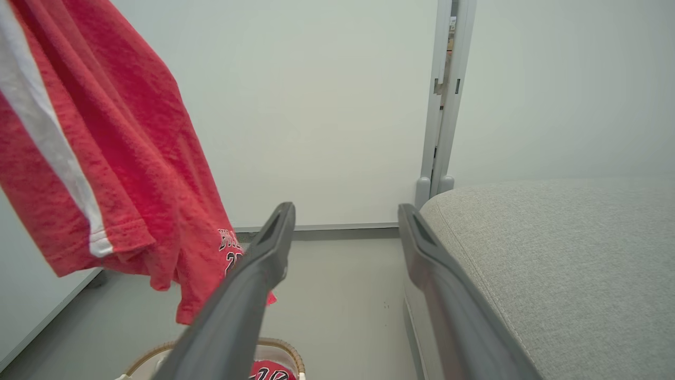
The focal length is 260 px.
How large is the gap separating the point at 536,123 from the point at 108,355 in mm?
1194

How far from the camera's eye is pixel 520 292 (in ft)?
0.885

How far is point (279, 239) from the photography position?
0.090 m

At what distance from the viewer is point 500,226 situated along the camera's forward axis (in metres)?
0.356

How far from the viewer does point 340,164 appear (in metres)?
0.735

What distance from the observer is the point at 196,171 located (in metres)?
0.224

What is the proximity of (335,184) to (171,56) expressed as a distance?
523 millimetres

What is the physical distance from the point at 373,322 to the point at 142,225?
566mm

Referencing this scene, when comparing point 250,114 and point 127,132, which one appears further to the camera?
point 250,114

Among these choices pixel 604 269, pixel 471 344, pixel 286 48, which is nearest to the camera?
pixel 471 344

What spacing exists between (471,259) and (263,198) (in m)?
0.607

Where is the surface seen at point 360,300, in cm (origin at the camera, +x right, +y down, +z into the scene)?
(6.2, 28.8, 66.5)

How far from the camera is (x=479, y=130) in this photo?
0.684 m

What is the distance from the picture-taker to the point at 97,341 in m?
0.596

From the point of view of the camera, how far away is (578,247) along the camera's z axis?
0.294 metres

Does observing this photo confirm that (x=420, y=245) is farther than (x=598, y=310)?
No

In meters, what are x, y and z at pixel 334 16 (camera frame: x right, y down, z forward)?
(-0.006, -0.384, 0.571)
